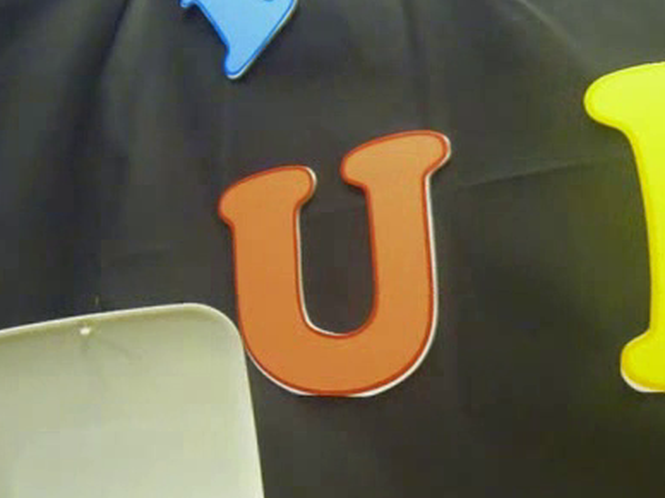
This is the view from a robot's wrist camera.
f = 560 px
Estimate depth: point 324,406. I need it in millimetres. 605 millimetres
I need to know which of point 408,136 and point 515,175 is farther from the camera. Point 408,136
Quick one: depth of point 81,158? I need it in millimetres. 915 millimetres
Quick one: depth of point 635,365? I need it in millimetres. 388 millimetres
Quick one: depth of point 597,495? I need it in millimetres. 400 millimetres
